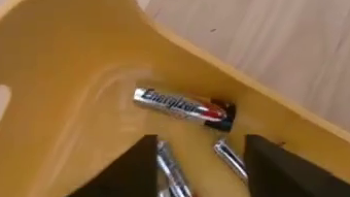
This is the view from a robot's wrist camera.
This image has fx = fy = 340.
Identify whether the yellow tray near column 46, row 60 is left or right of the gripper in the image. Left
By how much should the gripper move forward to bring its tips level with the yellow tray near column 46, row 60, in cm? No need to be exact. 3 centimetres
